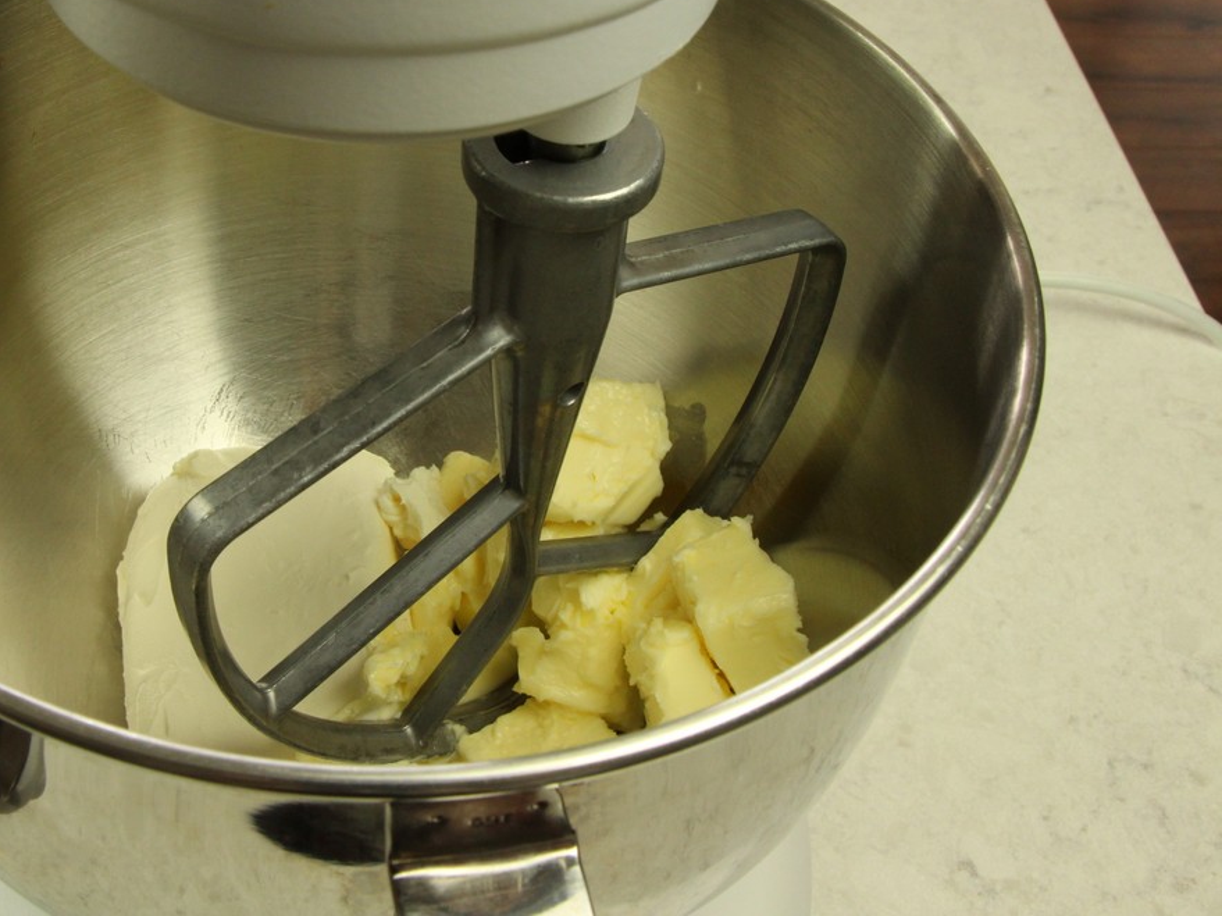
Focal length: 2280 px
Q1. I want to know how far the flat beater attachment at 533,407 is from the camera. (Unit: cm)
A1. About 38.1 cm.

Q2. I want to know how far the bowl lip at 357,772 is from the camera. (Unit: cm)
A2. About 32.3 cm.

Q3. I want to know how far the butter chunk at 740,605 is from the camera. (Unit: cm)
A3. About 43.8 cm.

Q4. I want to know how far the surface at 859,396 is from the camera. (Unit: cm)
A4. About 46.2 cm.

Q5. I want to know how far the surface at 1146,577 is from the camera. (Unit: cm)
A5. About 50.6 cm.

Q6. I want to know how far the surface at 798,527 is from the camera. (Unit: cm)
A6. About 48.0 cm.

